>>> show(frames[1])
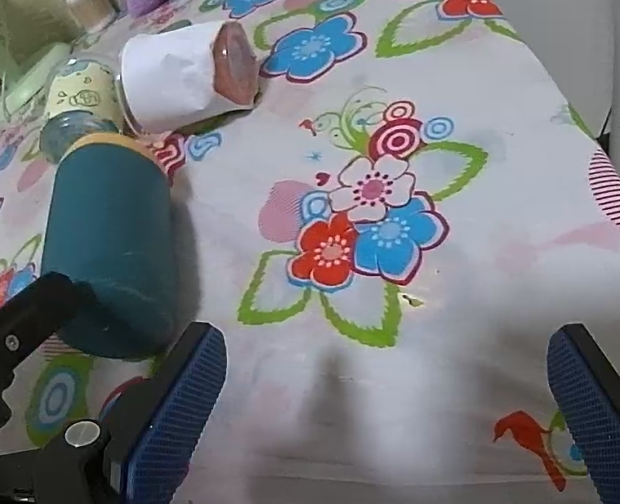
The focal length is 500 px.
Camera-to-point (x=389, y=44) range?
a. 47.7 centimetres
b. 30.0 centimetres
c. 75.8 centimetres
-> b. 30.0 centimetres
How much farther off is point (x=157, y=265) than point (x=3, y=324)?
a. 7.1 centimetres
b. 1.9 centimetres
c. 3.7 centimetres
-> a. 7.1 centimetres
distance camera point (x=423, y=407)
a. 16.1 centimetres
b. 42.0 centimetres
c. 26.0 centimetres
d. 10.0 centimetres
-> a. 16.1 centimetres
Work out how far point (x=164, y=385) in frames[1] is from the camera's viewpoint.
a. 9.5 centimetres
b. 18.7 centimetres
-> a. 9.5 centimetres
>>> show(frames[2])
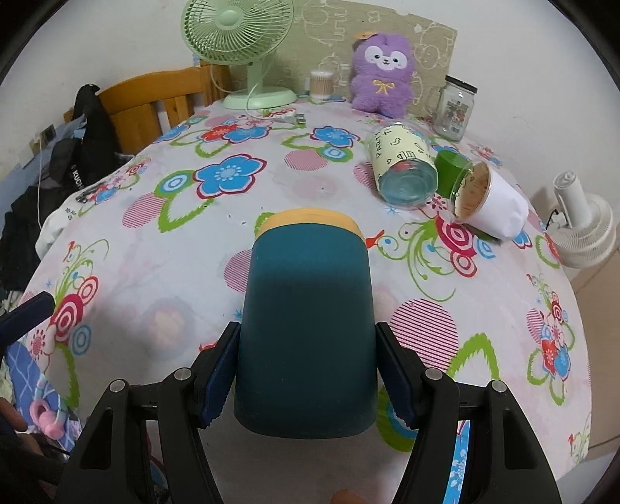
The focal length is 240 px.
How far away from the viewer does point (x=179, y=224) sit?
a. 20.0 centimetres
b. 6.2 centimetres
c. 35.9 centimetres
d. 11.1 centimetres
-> a. 20.0 centimetres
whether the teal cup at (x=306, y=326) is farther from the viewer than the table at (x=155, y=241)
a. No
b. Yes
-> a. No
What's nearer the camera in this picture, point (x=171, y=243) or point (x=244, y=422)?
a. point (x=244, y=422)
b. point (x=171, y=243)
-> a. point (x=244, y=422)
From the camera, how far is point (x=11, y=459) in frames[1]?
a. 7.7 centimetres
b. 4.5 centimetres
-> a. 7.7 centimetres
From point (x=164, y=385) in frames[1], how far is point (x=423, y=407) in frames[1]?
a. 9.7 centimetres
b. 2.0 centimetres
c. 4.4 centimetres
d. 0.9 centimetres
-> a. 9.7 centimetres
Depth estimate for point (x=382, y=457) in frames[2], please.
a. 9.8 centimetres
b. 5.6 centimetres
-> a. 9.8 centimetres
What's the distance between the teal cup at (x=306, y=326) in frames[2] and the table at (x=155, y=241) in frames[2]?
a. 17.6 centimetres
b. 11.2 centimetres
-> a. 17.6 centimetres
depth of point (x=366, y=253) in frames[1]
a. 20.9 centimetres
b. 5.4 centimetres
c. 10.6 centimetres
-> a. 20.9 centimetres
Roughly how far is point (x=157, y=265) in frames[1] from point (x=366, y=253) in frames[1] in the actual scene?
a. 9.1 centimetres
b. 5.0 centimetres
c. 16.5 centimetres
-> a. 9.1 centimetres
